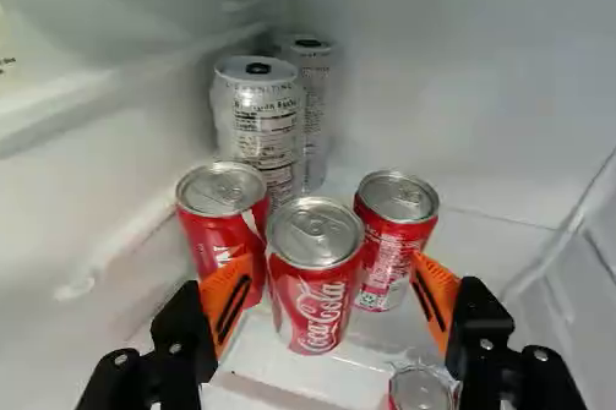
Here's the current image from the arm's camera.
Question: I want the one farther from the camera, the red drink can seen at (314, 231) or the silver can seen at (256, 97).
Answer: The silver can

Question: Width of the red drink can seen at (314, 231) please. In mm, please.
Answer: Approximately 51 millimeters

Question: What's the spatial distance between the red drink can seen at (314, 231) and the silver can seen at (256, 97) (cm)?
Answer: Approximately 10.0 centimeters

